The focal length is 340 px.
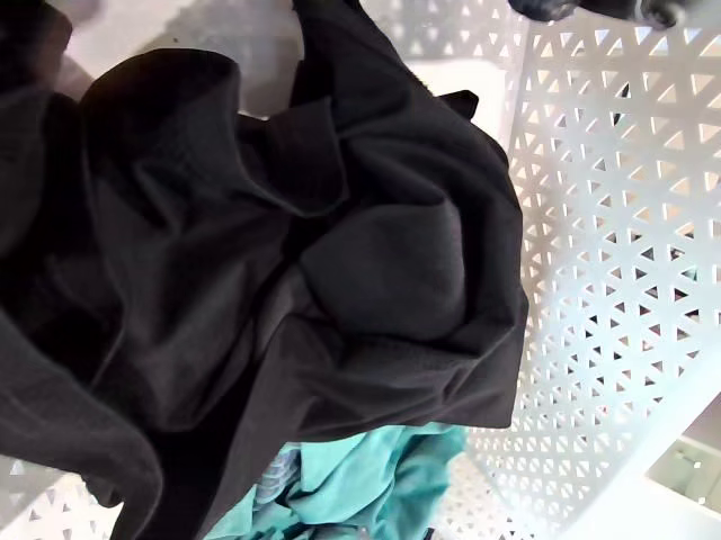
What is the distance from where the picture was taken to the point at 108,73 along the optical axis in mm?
64

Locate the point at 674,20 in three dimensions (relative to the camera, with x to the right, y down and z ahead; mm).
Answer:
(88, -75, 98)

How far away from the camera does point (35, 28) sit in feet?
0.156

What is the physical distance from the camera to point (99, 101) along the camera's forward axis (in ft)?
0.201

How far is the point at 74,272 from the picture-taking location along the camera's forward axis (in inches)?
2.32

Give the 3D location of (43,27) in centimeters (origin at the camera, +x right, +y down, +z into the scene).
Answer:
(-4.8, -3.6, 4.9)

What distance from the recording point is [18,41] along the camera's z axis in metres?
0.046

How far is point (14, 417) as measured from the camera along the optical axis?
0.052 meters

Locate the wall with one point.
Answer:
[619,225]

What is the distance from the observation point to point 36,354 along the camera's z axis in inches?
1.93

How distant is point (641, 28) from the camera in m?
0.098
